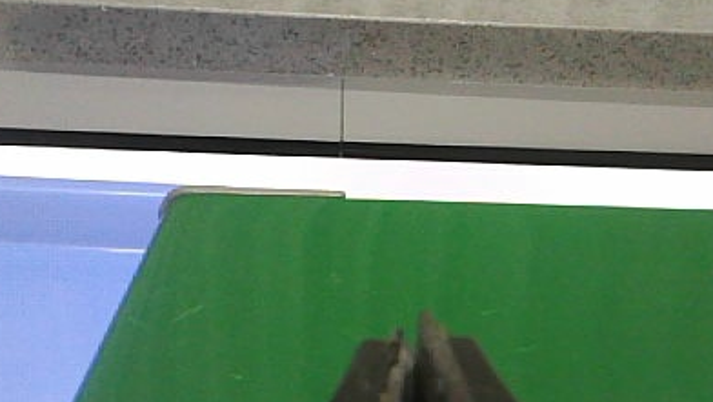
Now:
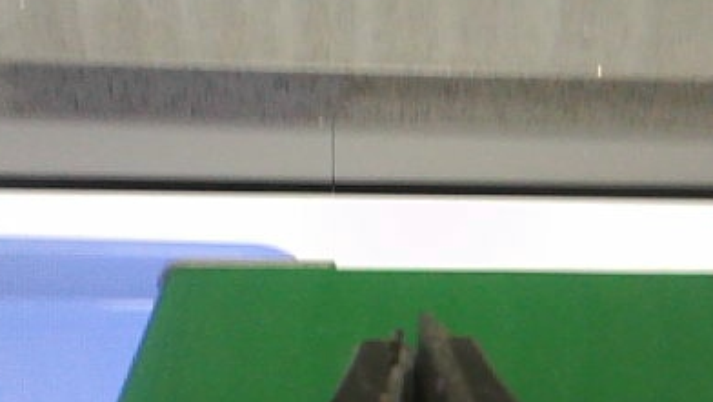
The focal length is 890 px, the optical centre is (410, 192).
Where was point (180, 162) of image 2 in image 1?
[184, 116]
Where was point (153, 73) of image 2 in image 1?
[158, 19]
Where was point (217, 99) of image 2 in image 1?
[223, 48]
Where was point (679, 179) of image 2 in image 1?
[695, 143]
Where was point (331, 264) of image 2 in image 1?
[341, 194]
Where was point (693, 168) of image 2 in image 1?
[710, 132]
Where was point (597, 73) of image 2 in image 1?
[615, 27]
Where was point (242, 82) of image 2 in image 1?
[249, 31]
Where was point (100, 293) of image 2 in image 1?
[98, 235]
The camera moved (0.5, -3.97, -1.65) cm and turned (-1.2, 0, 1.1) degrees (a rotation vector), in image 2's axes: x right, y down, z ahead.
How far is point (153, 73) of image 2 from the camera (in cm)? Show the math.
Same point in image 1: (158, 19)
Lens distortion: small
Corrected for the turn = (158, 19) rotated by (1.2, 0, -1.1) degrees = (153, 4)
Parallax in y = 4 − 73 = -69 px
Pixels from centre = 4 − 192 = -188 px
Depth = (focal length × move down − pixels from centre × move ahead) ÷ parallax = (890 × (-3.97) − (-188) × (-1.65)) ÷ (-69) = (-3533.3 − 310.2) ÷ (-69) = -3843.5 ÷ (-69) = 55.7 cm
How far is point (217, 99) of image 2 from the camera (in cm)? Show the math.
Same point in image 1: (223, 48)
Lens distortion: small
Corrected for the turn = (223, 48) rotated by (1.2, 0, -1.1) degrees = (219, 32)
Parallax in y = 32 − 99 = -67 px
Pixels from centre = 32 − 192 = -160 px
Depth = (focal length × move down − pixels from centre × move ahead) ÷ parallax = (890 × (-3.97) − (-160) × (-1.65)) ÷ (-67) = (-3533.3 − 264) ÷ (-67) = -3797.3 ÷ (-67) = 56.7 cm
